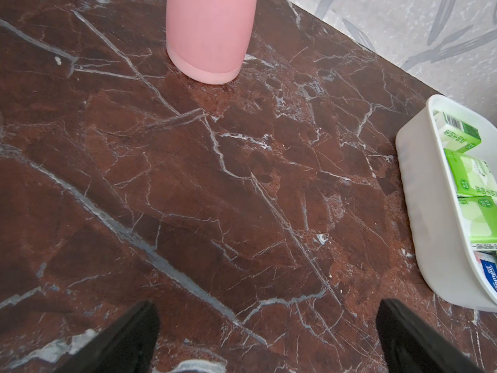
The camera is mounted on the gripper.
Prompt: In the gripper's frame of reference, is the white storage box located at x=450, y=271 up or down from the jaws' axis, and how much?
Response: Move 82mm down.

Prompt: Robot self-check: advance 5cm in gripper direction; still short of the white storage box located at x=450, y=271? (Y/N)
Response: Y.

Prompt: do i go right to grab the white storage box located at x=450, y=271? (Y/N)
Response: Y.

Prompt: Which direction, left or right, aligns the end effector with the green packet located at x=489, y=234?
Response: Pretty sure it's right.

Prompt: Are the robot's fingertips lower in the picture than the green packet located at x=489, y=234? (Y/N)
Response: Y.

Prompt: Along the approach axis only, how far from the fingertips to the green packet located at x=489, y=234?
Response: 131mm ahead.

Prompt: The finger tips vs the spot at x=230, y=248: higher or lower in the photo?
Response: In the photo, the finger tips appear lower than the spot at x=230, y=248.

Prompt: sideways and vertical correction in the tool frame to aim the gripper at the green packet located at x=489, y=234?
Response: It's 235mm right and 70mm down.

